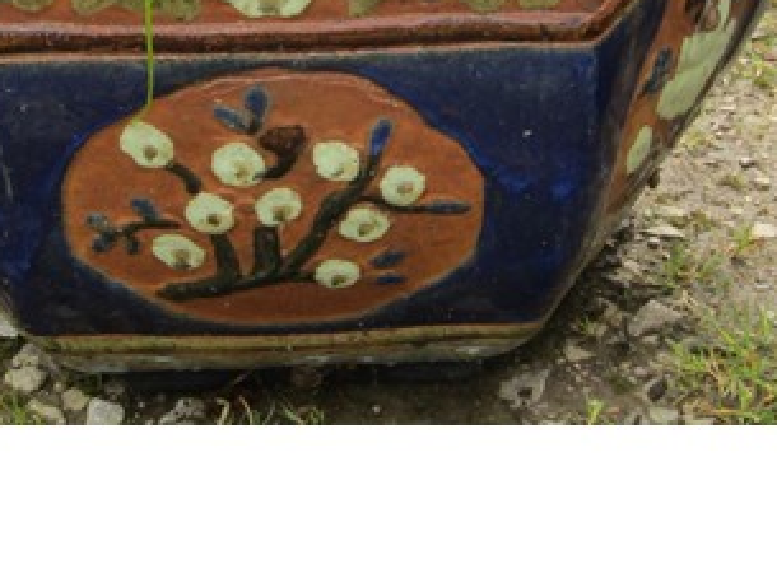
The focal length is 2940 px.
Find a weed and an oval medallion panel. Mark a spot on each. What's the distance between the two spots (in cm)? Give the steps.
Weed: at (752, 375), depth ≈ 140.1 cm
Oval medallion panel: at (273, 199), depth ≈ 120.4 cm
Difference in the image plane ≈ 24.9 cm
Depth difference = 140.1 − 120.4 = 19.7 cm
Total distance = √(difference in the image plane² + depth difference²) = √(24.9² + 19.7²) = 31.8 cm
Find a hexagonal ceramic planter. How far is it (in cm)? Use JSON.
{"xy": [289, 29], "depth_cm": 116.0}
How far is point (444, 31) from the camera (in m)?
1.167
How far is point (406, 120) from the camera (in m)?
1.187
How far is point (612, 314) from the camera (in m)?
1.440
